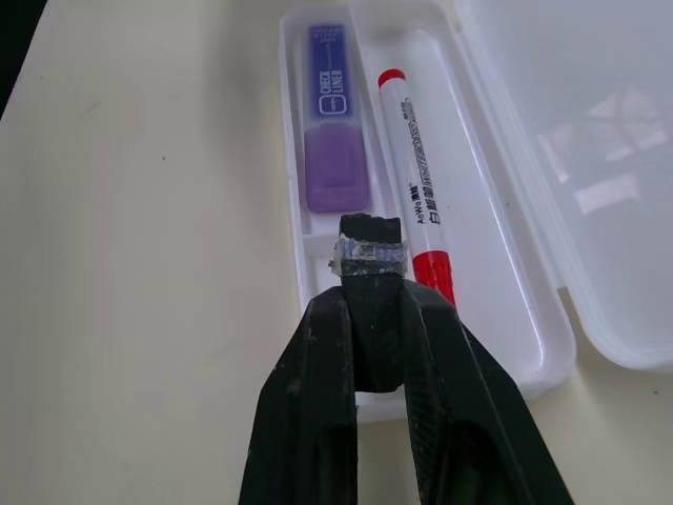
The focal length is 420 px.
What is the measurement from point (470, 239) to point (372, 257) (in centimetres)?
8.2

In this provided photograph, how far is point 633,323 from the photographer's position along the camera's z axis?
0.418ft

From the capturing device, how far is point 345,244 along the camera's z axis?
98mm

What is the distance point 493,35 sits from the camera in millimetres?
192

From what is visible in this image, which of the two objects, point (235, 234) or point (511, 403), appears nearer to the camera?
point (511, 403)

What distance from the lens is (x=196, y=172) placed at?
0.612 ft

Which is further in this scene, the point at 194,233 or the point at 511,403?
the point at 194,233

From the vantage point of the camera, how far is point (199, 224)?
0.174 meters

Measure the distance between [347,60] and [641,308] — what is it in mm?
159

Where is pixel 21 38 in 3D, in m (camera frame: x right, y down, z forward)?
(-0.171, -0.120, 0.225)

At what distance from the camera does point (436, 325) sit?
0.075m

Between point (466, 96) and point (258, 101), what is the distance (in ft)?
0.337

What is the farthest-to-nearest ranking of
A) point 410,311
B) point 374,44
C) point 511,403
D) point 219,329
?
point 374,44, point 219,329, point 410,311, point 511,403

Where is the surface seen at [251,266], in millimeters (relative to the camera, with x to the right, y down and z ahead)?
(-31, 5, 166)

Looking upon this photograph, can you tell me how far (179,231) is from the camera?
17.2 centimetres

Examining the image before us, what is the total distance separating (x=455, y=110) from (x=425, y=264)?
87 mm

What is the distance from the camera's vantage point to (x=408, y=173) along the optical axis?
17.2 cm

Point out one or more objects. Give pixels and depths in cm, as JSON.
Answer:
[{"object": "slim red marker", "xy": [417, 188], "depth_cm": 16.8}]
